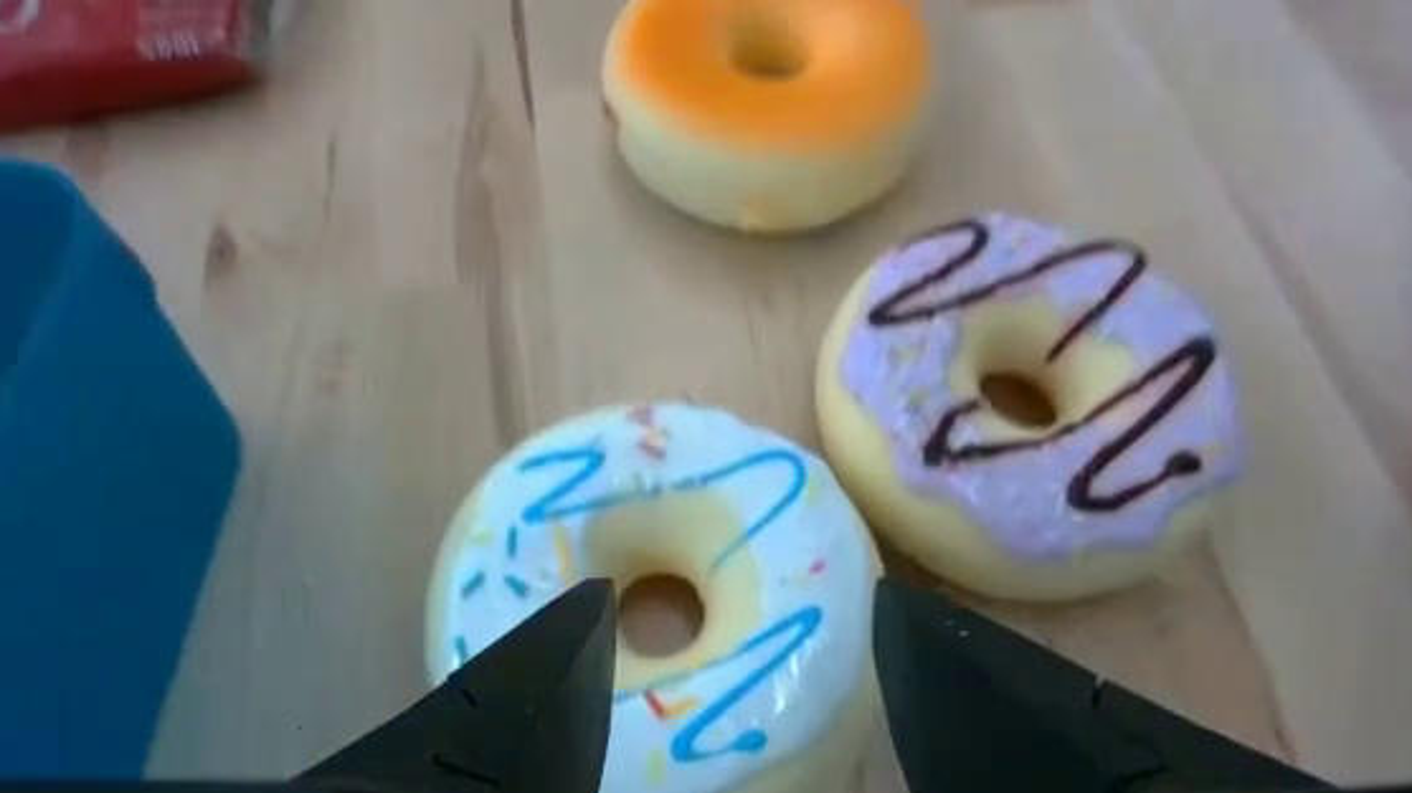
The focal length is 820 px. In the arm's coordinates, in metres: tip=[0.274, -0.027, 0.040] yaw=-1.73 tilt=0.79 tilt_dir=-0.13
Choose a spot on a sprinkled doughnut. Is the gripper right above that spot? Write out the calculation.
Sprinkled doughnut: at (1048, 333)
Where the gripper would land: (741, 652)
Error right in the picture ~ 0.064 m
Error up in the picture ~ 0.064 m
Picture right, in the arm's axes = (cos(yaw), sin(yaw)) = (cos(-1.73), sin(-1.73)) = (-0.159, -0.987)
Picture up, in the arm's axes = (-sin(yaw), cos(yaw)) = (0.987, -0.159)
Move = error right * picture right + error up * picture up = 0.064 * (-0.159, -0.987) + 0.064 * (0.987, -0.159) = (0.053, -0.073) m
New position = tip + move = (0.274, -0.027) + (0.053, -0.073) = (0.327, -0.100) m
Distance to move = sqrt(0.053**2 + (-0.073)**2) = 0.090 m
Lined up (within 0.02 m)? 0.090 >= 0.02, so no
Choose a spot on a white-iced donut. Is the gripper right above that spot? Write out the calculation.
White-iced donut: at (652, 490)
Where the gripper would land: (741, 652)
Error right in the picture ~ -0.015 m
Error up in the picture ~ 0.030 m
Picture right, in the arm's axes = (cos(yaw), sin(yaw)) = (cos(-1.73), sin(-1.73)) = (-0.159, -0.987)
Picture up, in the arm's axes = (-sin(yaw), cos(yaw)) = (0.987, -0.159)
Move = error right * picture right + error up * picture up = -0.015 * (-0.159, -0.987) + 0.030 * (0.987, -0.159) = (0.032, 0.010) m
New position = tip + move = (0.274, -0.027) + (0.032, 0.010) = (0.306, -0.017) m
Distance to move = sqrt(0.032**2 + 0.010**2) = 0.034 m
Lined up (within 0.02 m)? 0.034 >= 0.02, so no
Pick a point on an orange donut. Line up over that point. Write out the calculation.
Orange donut: at (764, 89)
Where the gripper would land: (741, 652)
Error right in the picture ~ 0.009 m
Error up in the picture ~ 0.130 m
Picture right, in the arm's axes = (cos(yaw), sin(yaw)) = (cos(-1.73), sin(-1.73)) = (-0.159, -0.987)
Picture up, in the arm's axes = (-sin(yaw), cos(yaw)) = (0.987, -0.159)
Move = error right * picture right + error up * picture up = 0.009 * (-0.159, -0.987) + 0.130 * (0.987, -0.159) = (0.127, -0.030) m
New position = tip + move = (0.274, -0.027) + (0.127, -0.030) = (0.401, -0.057) m
Distance to move = sqrt(0.127**2 + (-0.030)**2) = 0.130 m
Lined up before the move (within 0.02 m)? 0.130 >= 0.02, so no
